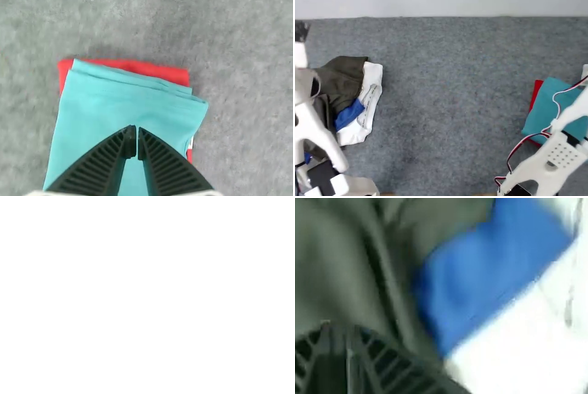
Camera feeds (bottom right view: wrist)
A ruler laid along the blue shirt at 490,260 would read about 8 cm.
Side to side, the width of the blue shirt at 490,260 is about 4 cm.
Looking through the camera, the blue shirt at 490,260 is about 26 cm away.
